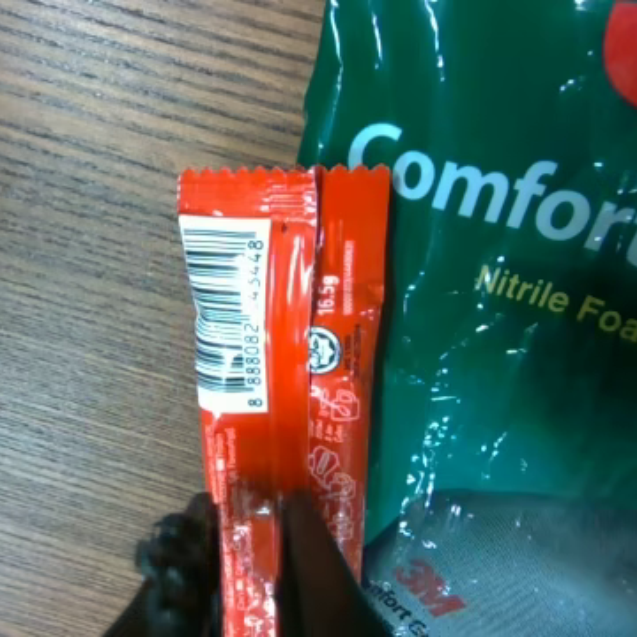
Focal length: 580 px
Prompt: Along the gripper's pointing direction, would the packet seen at column 591, row 130 lie beyond a 20 mm advance? True or false?
Response: False

Prompt: Tell me which way, left or right, the TCP should go for the packet seen at column 591, row 130. Reply in plain English.
Response: right

Prompt: To have my jaws aim straight at the packet seen at column 591, row 130, which way in my camera view: up or down? Reply in plain English.
Response: Looks like up.

